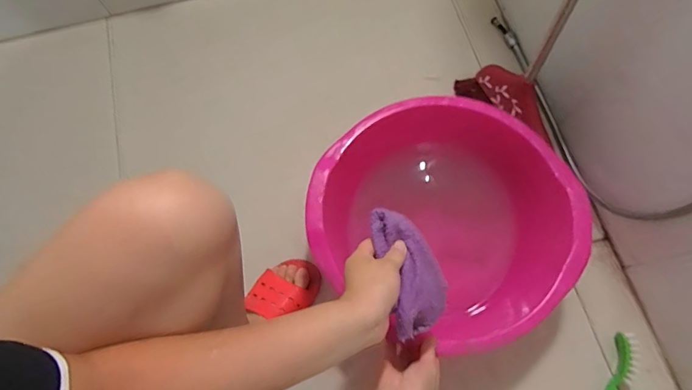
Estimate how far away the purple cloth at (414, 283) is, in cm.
49.3
